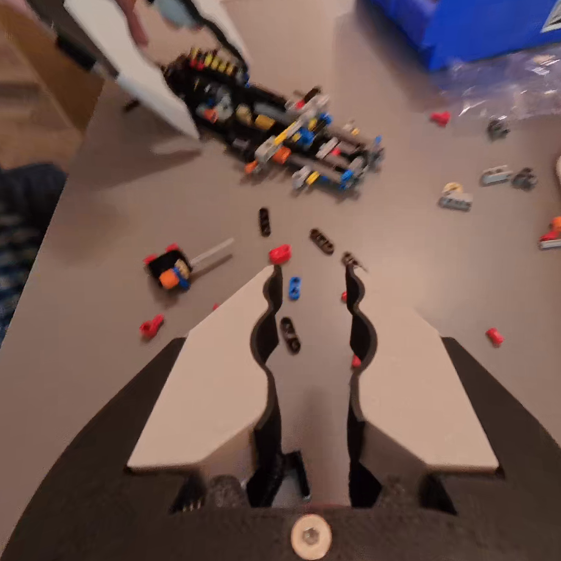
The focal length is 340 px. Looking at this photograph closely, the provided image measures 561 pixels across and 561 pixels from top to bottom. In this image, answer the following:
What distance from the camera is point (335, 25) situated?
1.242 feet

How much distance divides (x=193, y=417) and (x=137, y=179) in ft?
0.857

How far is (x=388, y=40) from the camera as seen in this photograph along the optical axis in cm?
35.7

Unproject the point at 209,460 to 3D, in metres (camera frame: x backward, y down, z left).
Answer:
(-0.063, 0.034, 0.013)

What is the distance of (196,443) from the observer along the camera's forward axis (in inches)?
2.61

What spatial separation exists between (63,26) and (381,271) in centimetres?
24.2

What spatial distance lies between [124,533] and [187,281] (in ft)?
0.634

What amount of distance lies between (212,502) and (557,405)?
209mm

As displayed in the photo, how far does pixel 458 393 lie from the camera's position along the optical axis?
72 millimetres

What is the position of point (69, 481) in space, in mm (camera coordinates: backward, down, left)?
(-62, 36, 36)

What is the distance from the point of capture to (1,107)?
1.574m

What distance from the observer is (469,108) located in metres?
0.292

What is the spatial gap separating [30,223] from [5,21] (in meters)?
0.438

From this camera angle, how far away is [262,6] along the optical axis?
0.407 meters

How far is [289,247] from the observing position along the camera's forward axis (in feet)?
0.775

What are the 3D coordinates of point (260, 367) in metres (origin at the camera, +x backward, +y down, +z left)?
(-0.083, 0.022, 0.004)

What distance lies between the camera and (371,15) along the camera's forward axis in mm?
383
